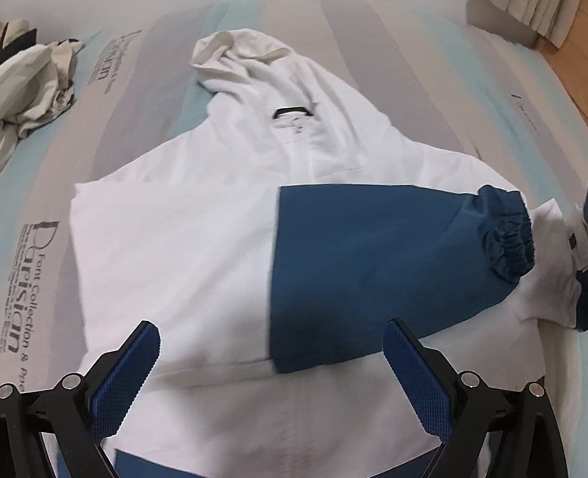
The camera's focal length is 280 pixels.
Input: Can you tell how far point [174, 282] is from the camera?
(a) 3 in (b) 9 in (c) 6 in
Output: b
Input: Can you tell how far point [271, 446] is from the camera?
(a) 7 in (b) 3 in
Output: a
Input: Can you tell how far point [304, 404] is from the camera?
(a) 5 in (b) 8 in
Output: b
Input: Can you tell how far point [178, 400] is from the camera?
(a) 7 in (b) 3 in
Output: a
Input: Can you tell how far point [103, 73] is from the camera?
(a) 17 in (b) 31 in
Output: a
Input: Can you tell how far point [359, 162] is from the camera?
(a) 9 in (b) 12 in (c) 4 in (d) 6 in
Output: b
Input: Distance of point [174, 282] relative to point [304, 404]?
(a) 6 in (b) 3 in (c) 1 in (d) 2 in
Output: a
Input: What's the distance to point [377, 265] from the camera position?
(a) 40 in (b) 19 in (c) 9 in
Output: c
